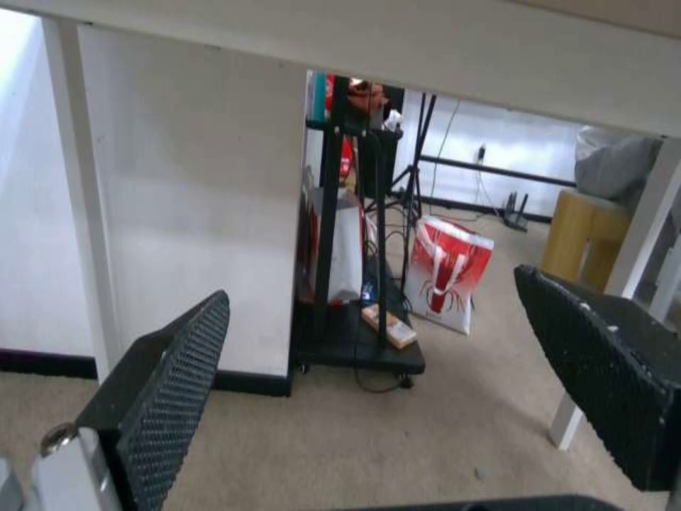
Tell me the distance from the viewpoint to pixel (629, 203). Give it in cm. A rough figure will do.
175 centimeters
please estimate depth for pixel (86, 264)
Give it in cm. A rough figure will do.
73 centimeters
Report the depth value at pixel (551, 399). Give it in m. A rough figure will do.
1.16 meters
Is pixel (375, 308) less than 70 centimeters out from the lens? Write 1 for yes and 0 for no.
0
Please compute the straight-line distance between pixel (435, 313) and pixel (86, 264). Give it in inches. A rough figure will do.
46 inches
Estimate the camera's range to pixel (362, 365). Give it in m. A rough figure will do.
1.05 meters
